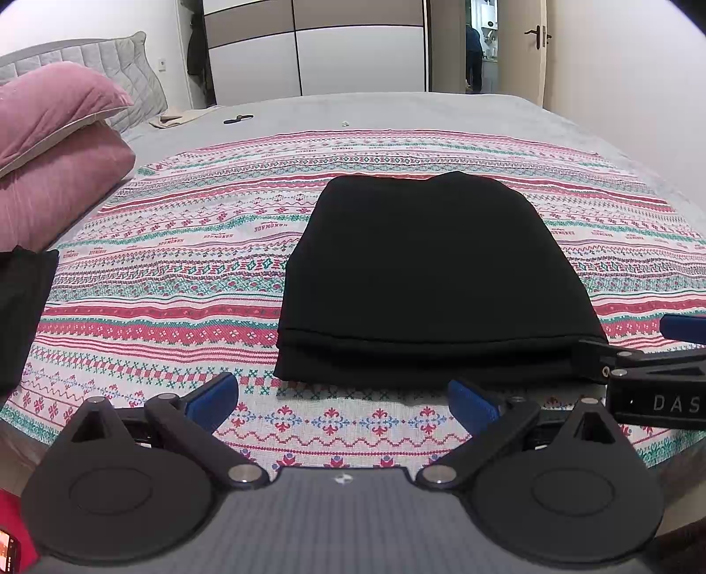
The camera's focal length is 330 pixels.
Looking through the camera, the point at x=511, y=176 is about 47.4 cm away.
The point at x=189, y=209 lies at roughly 44.2 cm from the camera.
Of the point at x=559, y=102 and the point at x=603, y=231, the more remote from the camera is the point at x=559, y=102.
